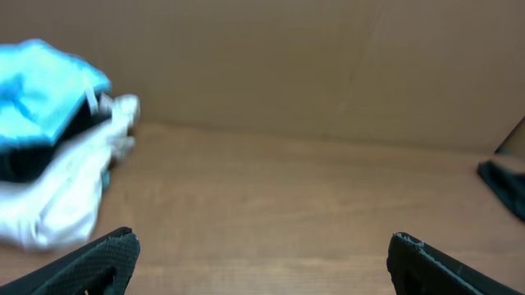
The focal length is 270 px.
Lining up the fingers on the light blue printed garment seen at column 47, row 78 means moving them 26 cm to the left and 1 cm up.
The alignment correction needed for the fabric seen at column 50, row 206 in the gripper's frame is 24 cm to the left and 12 cm down.
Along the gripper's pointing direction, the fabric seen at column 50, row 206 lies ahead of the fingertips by 17 cm.
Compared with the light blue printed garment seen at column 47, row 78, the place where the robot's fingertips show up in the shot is lower.
